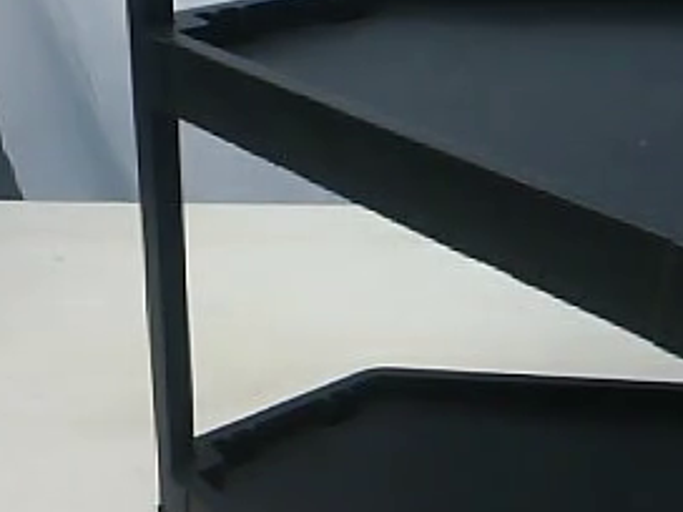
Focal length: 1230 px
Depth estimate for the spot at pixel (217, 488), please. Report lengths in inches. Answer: Roughly 17.9 in.
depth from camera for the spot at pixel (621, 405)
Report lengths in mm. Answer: I'd estimate 529 mm.
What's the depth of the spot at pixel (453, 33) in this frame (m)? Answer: I'd estimate 0.407 m.
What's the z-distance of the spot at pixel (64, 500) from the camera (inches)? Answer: 18.5 in or so.
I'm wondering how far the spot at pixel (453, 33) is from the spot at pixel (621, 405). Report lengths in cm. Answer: It comes to 19.9 cm.
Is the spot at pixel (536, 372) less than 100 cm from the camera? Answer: Yep
